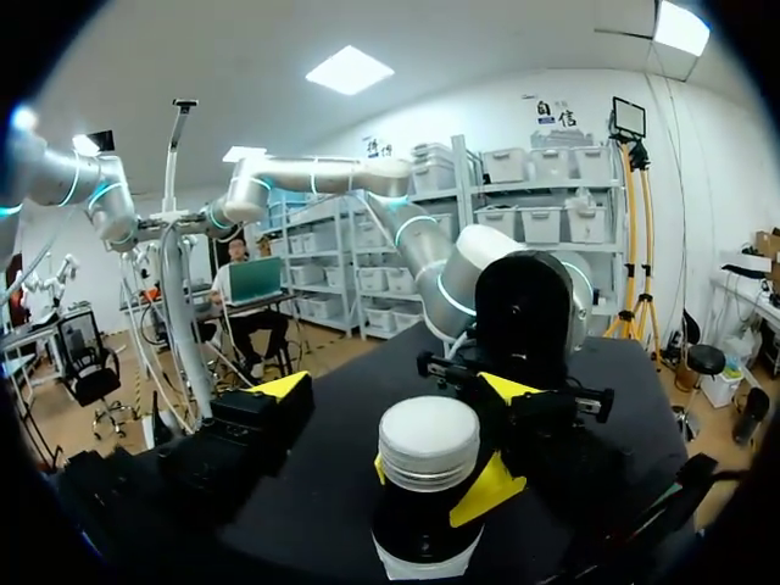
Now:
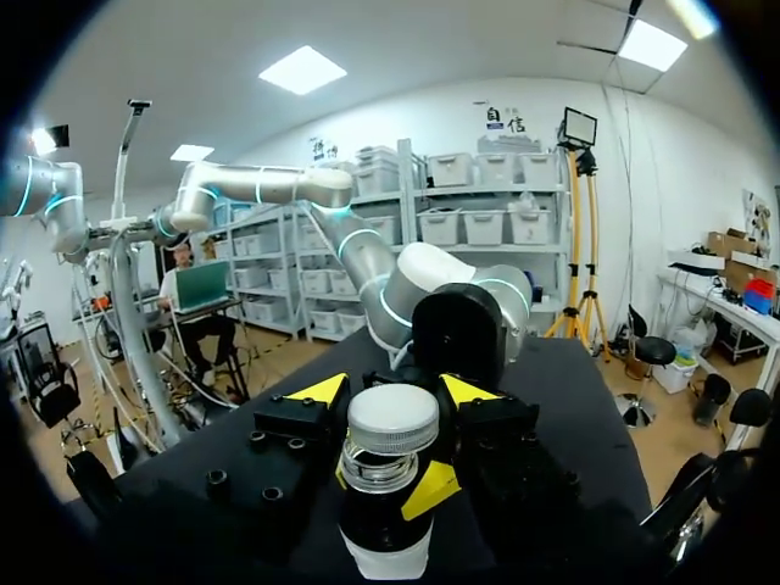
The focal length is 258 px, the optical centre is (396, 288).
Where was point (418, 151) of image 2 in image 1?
[472, 148]
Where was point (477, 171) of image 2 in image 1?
[532, 167]
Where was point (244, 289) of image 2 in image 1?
[299, 286]
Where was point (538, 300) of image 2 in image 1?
[595, 302]
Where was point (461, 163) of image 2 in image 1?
[516, 159]
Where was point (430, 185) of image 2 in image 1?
[487, 182]
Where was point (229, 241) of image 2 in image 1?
[285, 239]
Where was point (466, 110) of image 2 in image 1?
[515, 105]
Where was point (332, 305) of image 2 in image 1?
[387, 303]
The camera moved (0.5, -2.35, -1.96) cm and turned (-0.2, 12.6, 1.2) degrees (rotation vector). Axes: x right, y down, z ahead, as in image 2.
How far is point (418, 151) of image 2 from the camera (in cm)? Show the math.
Match in image 1: (472, 148)
Lens distortion: too large to triangulate
Depth by eye ~ 221.4 cm
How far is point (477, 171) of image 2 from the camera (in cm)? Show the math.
Match in image 1: (532, 167)
Lens distortion: too large to triangulate
Depth by eye ~ 169.5 cm
